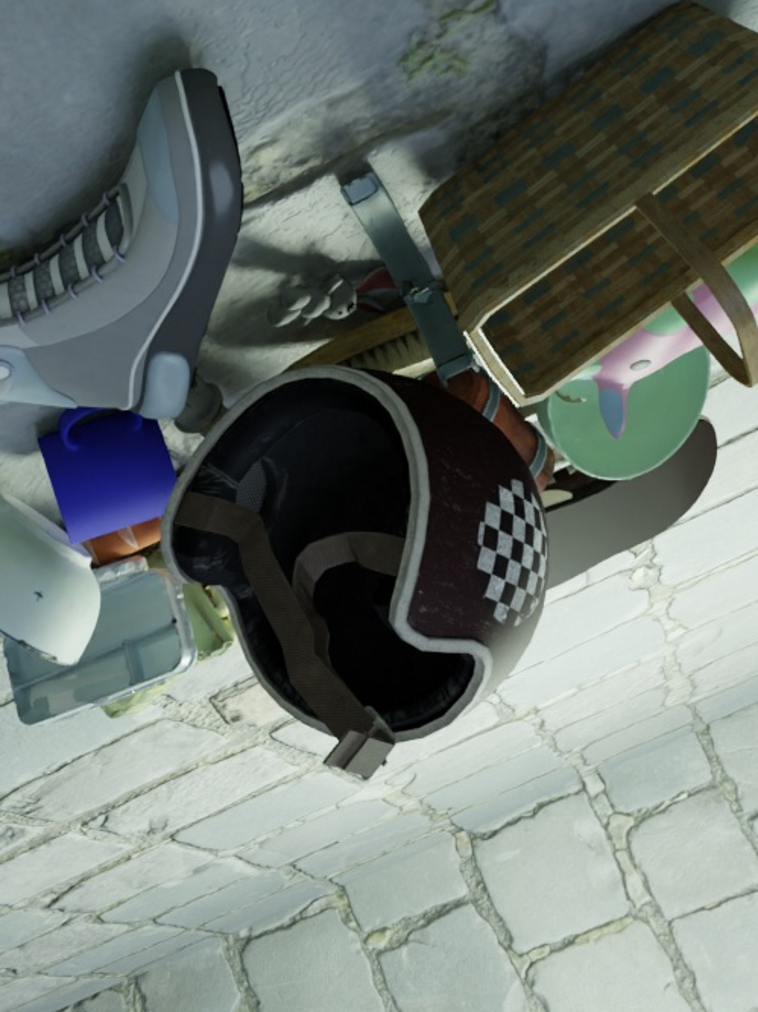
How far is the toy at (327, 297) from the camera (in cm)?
94.5
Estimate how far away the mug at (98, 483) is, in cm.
98.4
